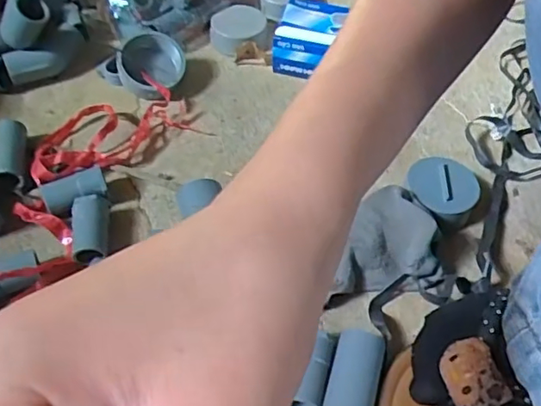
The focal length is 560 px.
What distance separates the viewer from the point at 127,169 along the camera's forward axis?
51.3 centimetres

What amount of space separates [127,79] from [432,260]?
0.339m

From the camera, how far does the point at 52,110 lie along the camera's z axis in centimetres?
56.7

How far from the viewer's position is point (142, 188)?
1.653 ft

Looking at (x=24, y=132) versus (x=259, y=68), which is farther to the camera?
(x=259, y=68)

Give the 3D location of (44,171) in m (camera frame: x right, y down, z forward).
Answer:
(-0.196, -0.027, 0.483)

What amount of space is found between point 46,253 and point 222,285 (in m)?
0.388

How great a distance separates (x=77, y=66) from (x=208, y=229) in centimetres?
53.7

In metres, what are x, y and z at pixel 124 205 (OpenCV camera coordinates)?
(-0.129, 0.002, 0.494)

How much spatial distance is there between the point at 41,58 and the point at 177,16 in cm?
15.3

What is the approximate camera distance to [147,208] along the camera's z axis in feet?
1.614

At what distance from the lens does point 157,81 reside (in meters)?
0.570

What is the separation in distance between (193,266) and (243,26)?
0.543m

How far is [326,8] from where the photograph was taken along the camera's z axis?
0.611 m

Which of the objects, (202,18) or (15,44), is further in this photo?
(202,18)

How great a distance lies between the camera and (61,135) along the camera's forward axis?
0.538 m

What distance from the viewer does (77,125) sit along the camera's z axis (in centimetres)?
54.4

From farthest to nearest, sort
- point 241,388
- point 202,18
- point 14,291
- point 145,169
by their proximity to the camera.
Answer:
point 202,18 → point 145,169 → point 14,291 → point 241,388

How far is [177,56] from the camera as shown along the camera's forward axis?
572 mm

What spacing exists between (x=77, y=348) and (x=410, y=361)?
324 mm

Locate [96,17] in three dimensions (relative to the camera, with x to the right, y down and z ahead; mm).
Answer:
(-200, -212, 639)

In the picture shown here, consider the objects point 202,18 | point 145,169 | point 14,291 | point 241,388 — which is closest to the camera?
point 241,388

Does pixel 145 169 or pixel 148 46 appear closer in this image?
pixel 145 169
